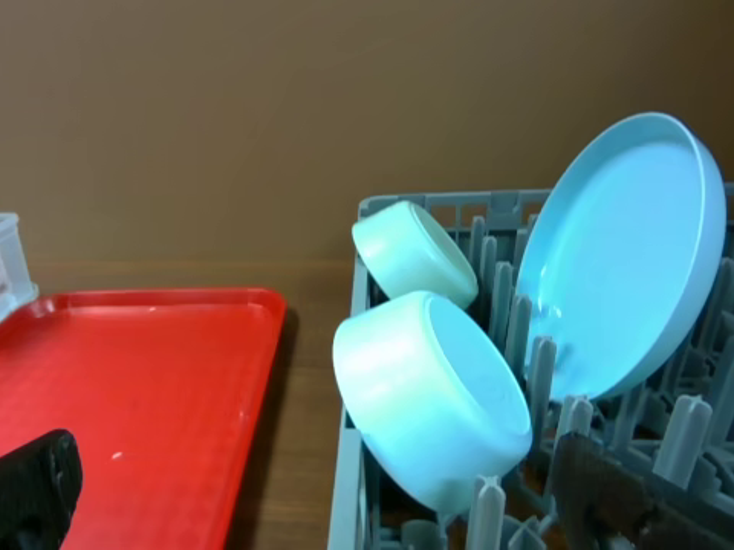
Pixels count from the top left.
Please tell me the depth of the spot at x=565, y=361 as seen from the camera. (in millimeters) The spot at x=565, y=361 sits about 351 mm away.
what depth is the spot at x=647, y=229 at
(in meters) Its depth is about 0.317 m.
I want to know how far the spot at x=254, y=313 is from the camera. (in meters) About 0.510 m.
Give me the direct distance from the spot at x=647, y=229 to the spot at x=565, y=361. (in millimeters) Close to 99 mm.
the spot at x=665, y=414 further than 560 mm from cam No.
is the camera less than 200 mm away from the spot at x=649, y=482 Yes.
